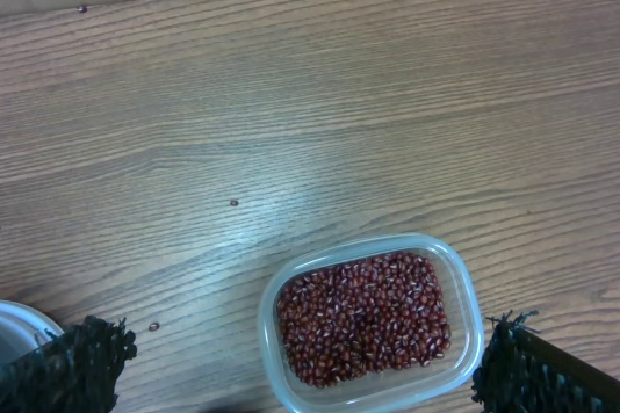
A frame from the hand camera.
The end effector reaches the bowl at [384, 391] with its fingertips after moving 0.055m to the right, 0.168m down and 0.120m forward.
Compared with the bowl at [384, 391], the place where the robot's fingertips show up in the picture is higher.
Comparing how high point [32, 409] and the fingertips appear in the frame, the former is lower.
